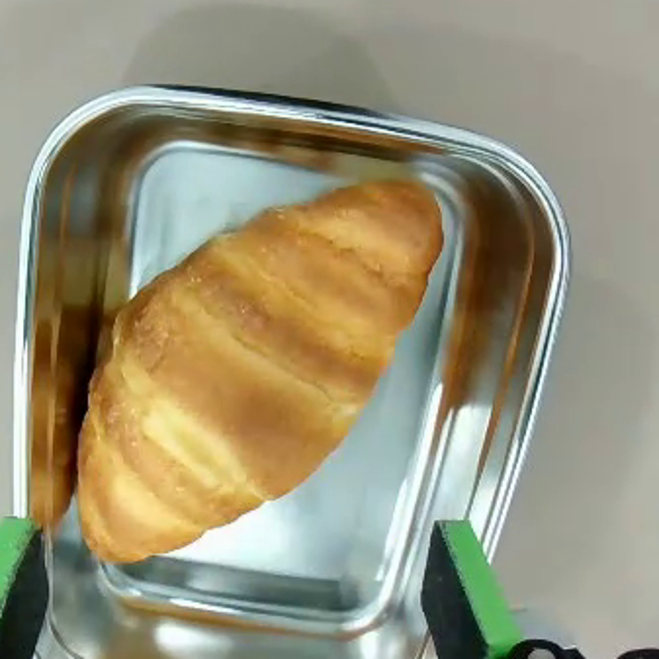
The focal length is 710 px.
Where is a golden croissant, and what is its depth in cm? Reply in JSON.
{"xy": [249, 364], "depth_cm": 17.6}
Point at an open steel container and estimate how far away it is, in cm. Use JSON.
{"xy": [532, 237], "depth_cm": 16.0}
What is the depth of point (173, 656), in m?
0.222
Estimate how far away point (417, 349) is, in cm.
21.1
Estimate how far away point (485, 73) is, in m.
0.189
